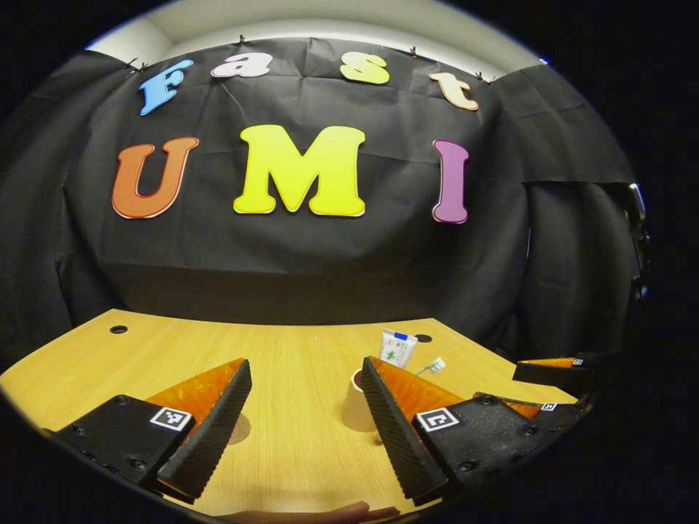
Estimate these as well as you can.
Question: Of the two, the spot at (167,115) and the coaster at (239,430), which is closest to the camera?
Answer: That would be the coaster at (239,430).

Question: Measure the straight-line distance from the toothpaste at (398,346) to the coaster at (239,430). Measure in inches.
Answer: Roughly 10.0 in in a straight line.

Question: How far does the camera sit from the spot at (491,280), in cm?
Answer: Close to 73.9 cm.

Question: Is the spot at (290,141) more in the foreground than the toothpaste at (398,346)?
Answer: no

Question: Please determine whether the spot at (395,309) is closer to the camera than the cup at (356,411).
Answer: no

